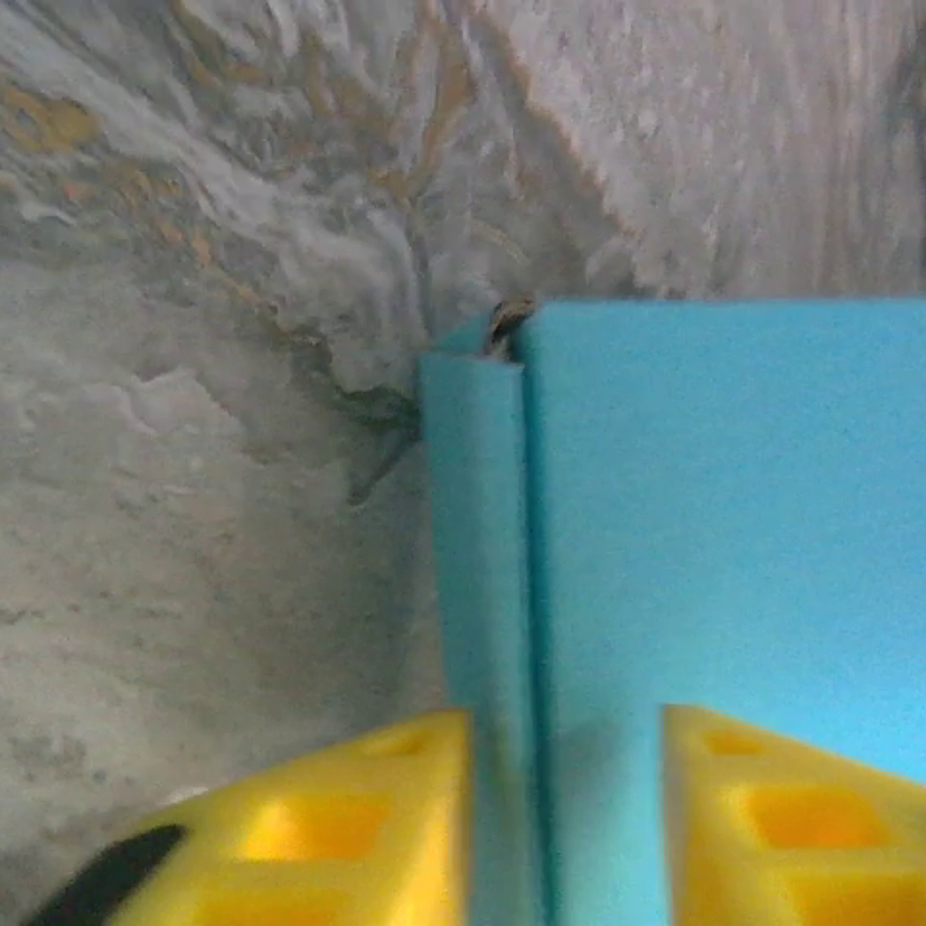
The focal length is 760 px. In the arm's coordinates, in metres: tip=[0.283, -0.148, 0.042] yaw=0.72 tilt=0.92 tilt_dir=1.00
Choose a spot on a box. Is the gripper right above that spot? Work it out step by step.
Box: pixel (830, 521)
Where the gripper would land: (544, 741)
Gap right in the picture ≈ 0.048 m
Gap up in the picture ≈ 0.020 m
Picture right, in the arm's axes = (cos(yaw), sin(yaw)) = (cos(0.72), sin(0.72)) = (0.752, 0.659)
Picture up, in the arm's axes = (-sin(yaw), cos(yaw)) = (-0.659, 0.752)
Move = gap right · picture right + gap up · picture up = 0.048 · (0.752, 0.659) + 0.020 · (-0.659, 0.752) = (0.023, 0.047) m
Goal = tip + move = (0.283, -0.148) + (0.023, 0.047) = (0.306, -0.101) m
Distance to move = √(0.023² + 0.047²) = 0.052 m
Lined up (within 0.02 m)? 0.052 ≥ 0.02, so no
